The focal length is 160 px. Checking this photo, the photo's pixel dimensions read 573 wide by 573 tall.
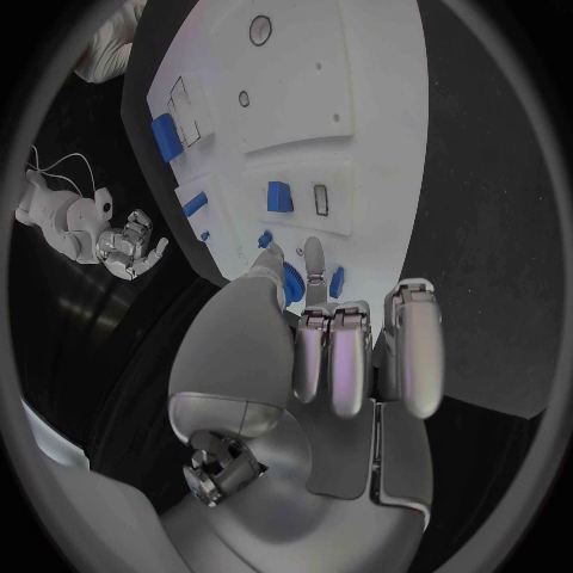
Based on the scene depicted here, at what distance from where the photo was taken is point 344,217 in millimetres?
128

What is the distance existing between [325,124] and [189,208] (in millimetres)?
195

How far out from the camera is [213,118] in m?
0.138

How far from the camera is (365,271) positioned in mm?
154

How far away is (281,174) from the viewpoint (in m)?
0.138

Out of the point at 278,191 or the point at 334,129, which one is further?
the point at 278,191

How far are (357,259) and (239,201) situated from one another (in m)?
0.159

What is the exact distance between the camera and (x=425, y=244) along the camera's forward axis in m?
0.106

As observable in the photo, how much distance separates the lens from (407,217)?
0.330 feet

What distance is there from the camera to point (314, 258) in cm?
13.1

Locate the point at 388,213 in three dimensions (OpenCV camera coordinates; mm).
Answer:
(77, -46, 108)

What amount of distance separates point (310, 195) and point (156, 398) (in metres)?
1.156

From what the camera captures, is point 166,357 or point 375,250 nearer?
point 375,250

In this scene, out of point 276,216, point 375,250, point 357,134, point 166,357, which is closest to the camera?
point 357,134

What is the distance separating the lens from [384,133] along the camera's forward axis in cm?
7.7

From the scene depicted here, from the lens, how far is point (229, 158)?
164 mm

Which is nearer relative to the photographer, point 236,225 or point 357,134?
point 357,134

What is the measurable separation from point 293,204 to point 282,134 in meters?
0.054

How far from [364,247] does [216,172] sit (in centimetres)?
20.1

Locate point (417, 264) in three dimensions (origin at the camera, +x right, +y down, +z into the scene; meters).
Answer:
(0.114, -0.016, 0.119)

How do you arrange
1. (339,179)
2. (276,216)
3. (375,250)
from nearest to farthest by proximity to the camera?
(339,179) → (375,250) → (276,216)

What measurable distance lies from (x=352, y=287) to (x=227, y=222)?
0.636 feet

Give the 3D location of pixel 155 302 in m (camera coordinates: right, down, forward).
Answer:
(-0.842, 0.081, 0.828)
